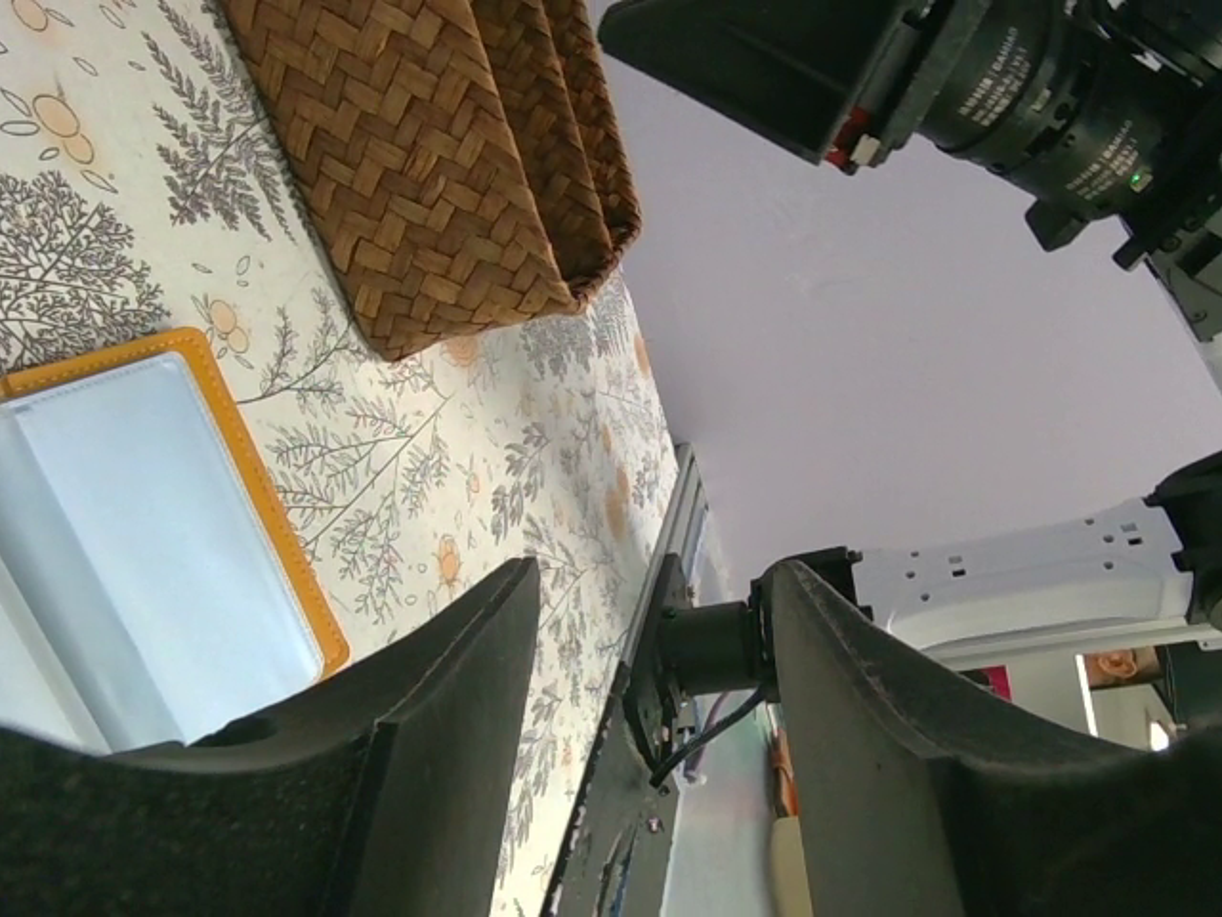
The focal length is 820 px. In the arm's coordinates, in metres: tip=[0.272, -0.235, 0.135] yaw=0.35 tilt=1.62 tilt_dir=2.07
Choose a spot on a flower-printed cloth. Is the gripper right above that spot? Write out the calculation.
Flower-printed cloth: pixel (83, 218)
Spot straight below the gripper: (139, 684)
Offset right in the picture ≈ -0.072 m
Offset up in the picture ≈ 0.084 m
Picture right, in the arm's axes = (cos(yaw), sin(yaw)) = (cos(0.35), sin(0.35)) = (0.939, 0.343)
Picture up, in the arm's axes = (-sin(yaw), cos(yaw)) = (-0.343, 0.939)
Move = offset right × picture right + offset up × picture up = -0.072 × (0.939, 0.343) + 0.084 × (-0.343, 0.939) = (-0.096, 0.054) m
Target = tip + move = (0.272, -0.235) + (-0.096, 0.054) = (0.176, -0.181) m
Distance to move = √((-0.096)² + 0.054²) = 0.110 m
Lined up (within 0.02 m)? 0.110 ≥ 0.02, so no
